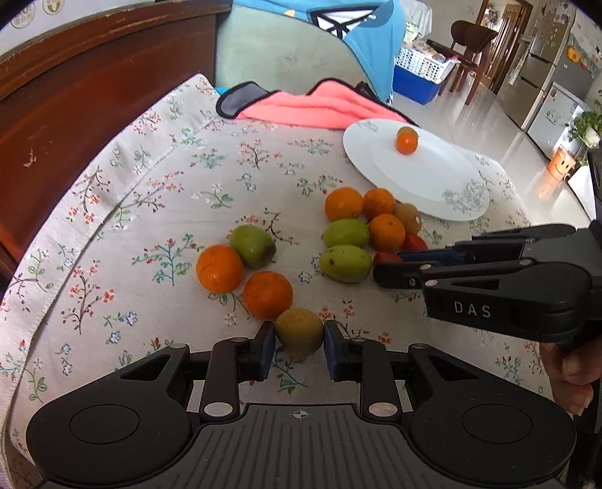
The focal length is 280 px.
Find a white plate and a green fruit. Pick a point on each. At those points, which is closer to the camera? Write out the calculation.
White plate: at (435, 179), depth ≈ 31.9 cm
Green fruit: at (345, 263), depth ≈ 19.5 cm
Depths: 19.5 < 31.9
Answer: green fruit
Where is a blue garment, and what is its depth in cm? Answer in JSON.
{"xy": [375, 41], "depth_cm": 33.3}
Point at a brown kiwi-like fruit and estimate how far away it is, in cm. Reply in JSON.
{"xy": [406, 213], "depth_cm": 23.5}
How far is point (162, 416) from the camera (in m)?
0.05
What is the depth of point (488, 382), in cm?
6.2
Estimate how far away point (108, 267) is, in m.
0.18
